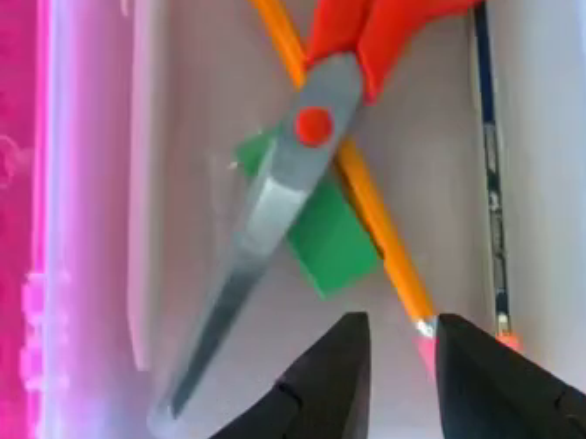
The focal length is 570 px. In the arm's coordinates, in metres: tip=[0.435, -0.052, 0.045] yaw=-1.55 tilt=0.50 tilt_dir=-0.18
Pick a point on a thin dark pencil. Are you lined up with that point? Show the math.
Thin dark pencil: at (490, 154)
Spot straight below the gripper: (377, 338)
Gap right in the picture ≈ 0.035 m
Gap up in the picture ≈ 0.053 m
Picture right, in the arm's axes = (cos(yaw), sin(yaw)) = (cos(-1.55), sin(-1.55)) = (0.021, -1.000)
Picture up, in the arm's axes = (-sin(yaw), cos(yaw)) = (1.000, 0.021)
Move = gap right * picture right + gap up * picture up = 0.035 * (0.021, -1.000) + 0.053 * (1.000, 0.021) = (0.054, -0.034) m
Target = tip + move = (0.435, -0.052) + (0.054, -0.034) = (0.489, -0.086) m
Distance to move = sqrt(0.054^2 + (-0.034)^2) = 0.064 m
Lined up (within 0.02 m)? 0.064 >= 0.02, so no
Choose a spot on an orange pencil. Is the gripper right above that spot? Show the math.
Orange pencil: at (382, 248)
Spot straight below the gripper: (377, 338)
Gap right in the picture ≈ 0.000 m
Gap up in the picture ≈ 0.024 m
Picture right, in the arm's axes = (cos(yaw), sin(yaw)) = (cos(-1.55), sin(-1.55)) = (0.021, -1.000)
Picture up, in the arm's axes = (-sin(yaw), cos(yaw)) = (1.000, 0.021)
Move = gap right * picture right + gap up * picture up = 0.000 * (0.021, -1.000) + 0.024 * (1.000, 0.021) = (0.024, 0.001) m
Target = tip + move = (0.435, -0.052) + (0.024, 0.001) = (0.459, -0.051) m
Distance to move = sqrt(0.024^2 + 0.001^2) = 0.024 m
Lined up (within 0.02 m)? 0.024 >= 0.02, so no
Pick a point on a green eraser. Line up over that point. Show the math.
Green eraser: at (323, 239)
Spot straight below the gripper: (377, 338)
Gap right in the picture ≈ -0.015 m
Gap up in the picture ≈ 0.026 m
Picture right, in the arm's axes = (cos(yaw), sin(yaw)) = (cos(-1.55), sin(-1.55)) = (0.021, -1.000)
Picture up, in the arm's axes = (-sin(yaw), cos(yaw)) = (1.000, 0.021)
Move = gap right * picture right + gap up * picture up = -0.015 * (0.021, -1.000) + 0.026 * (1.000, 0.021) = (0.026, 0.016) m
Target = tip + move = (0.435, -0.052) + (0.026, 0.016) = (0.461, -0.036) m
Distance to move = sqrt(0.026^2 + 0.016^2) = 0.031 m
Lined up already (within 0.02 m)? 0.031 >= 0.02, so no
